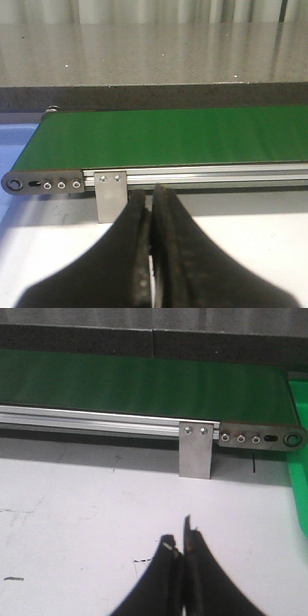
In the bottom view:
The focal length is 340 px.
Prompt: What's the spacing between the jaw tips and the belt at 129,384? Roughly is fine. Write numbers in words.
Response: Twelve inches

